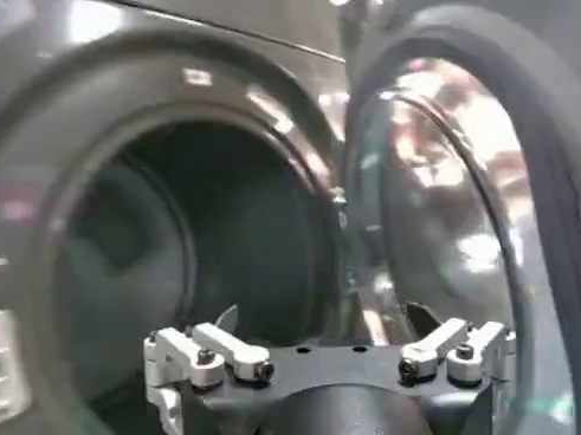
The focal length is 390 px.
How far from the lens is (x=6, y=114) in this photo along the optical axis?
324 mm

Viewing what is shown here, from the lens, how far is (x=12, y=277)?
318 mm

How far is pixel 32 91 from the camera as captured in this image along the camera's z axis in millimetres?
337

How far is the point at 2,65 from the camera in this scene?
12.71 inches

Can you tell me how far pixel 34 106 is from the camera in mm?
340

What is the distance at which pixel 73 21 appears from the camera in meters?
0.357

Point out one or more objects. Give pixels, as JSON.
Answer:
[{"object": "drum", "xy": [201, 238]}]
